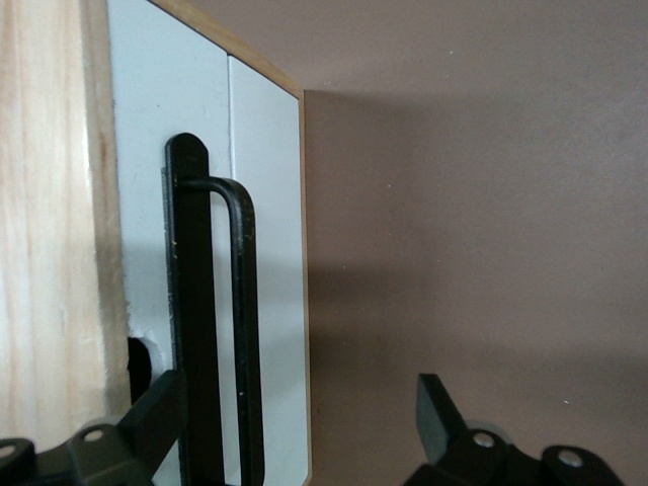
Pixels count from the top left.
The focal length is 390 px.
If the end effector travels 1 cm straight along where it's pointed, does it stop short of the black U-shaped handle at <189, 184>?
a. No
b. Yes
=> b
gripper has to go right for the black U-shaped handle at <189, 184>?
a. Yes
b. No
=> b
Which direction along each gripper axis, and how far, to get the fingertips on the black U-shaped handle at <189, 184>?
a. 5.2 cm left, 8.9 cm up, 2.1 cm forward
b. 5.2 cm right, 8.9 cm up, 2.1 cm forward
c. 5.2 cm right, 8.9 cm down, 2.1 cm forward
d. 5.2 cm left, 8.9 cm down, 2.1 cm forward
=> a
